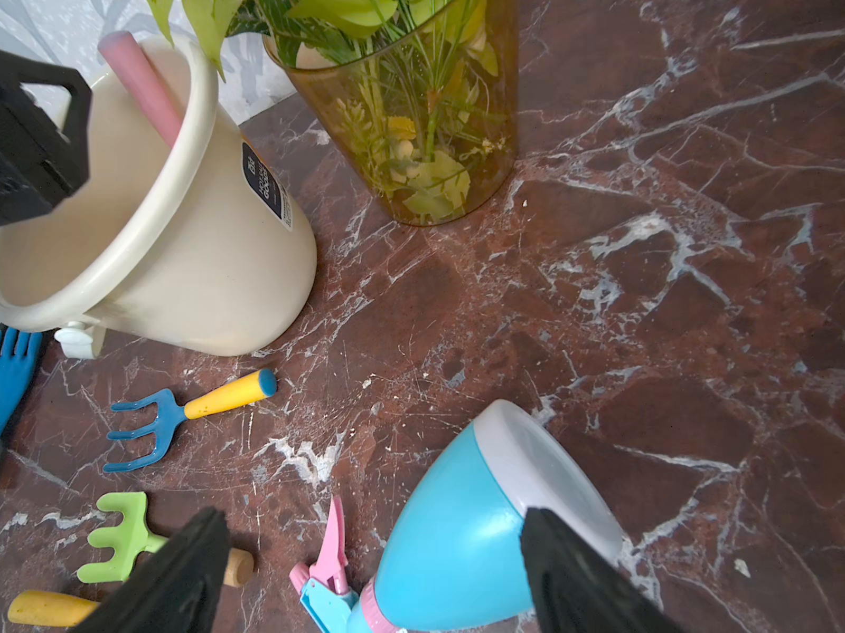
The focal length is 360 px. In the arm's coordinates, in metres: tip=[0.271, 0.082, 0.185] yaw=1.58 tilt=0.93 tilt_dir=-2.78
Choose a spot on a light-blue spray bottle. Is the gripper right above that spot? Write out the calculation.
Light-blue spray bottle: at (448, 536)
Going straight down, the gripper lands at: (456, 502)
Gap right in the picture ≈ -0.006 m
Gap up in the picture ≈ -0.015 m
Picture right, in the arm's axes = (cos(yaw), sin(yaw)) = (cos(1.58), sin(1.58)) = (-0.009, 1.000)
Picture up, in the arm's axes = (-sin(yaw), cos(yaw)) = (-1.000, -0.009)
Move = gap right · picture right + gap up · picture up = -0.006 · (-0.009, 1.000) + (-0.015) · (-1.000, -0.009) = (0.015, -0.006) m
Target = tip + move = (0.271, 0.082) + (0.015, -0.006) = (0.286, 0.076) m
Distance to move = √(0.015² + (-0.006)²) = 0.016 m
Lined up (within 0.02 m)? 0.016 < 0.02, so yes
